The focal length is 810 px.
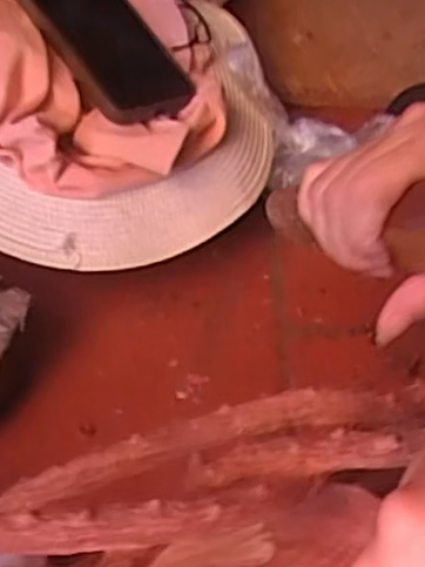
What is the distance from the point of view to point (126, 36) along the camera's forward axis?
602 mm

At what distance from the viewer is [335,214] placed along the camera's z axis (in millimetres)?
338

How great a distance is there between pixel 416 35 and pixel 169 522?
27.54 inches

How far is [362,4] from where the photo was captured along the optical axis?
2.736ft

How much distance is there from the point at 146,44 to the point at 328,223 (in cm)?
31.5

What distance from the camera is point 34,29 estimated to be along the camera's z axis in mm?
544

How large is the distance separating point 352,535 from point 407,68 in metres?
0.579

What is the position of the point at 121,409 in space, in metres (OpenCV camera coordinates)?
(-0.061, 0.085, 0.542)

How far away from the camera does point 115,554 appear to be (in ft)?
0.677

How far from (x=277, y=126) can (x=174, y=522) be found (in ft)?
1.586

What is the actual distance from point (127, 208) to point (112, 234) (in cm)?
2.3

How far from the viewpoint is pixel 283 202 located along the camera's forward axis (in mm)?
453

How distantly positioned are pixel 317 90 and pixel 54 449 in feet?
1.359

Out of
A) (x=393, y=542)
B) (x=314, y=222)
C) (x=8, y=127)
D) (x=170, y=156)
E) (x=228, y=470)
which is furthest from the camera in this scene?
(x=170, y=156)

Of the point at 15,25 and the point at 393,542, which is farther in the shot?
the point at 15,25

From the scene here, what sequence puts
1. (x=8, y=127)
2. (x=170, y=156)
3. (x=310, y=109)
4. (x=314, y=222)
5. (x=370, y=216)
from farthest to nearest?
(x=310, y=109) → (x=170, y=156) → (x=8, y=127) → (x=314, y=222) → (x=370, y=216)

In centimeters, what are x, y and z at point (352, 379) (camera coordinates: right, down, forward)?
(9.9, 6.9, 58.2)

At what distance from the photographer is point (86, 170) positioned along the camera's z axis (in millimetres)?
537

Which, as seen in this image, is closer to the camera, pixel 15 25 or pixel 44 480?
pixel 44 480

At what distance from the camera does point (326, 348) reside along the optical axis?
0.593 meters

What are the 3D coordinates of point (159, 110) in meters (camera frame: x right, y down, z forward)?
(-0.037, -0.117, 0.561)

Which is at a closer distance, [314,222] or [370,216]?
[370,216]

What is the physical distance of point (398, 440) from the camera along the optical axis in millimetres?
253
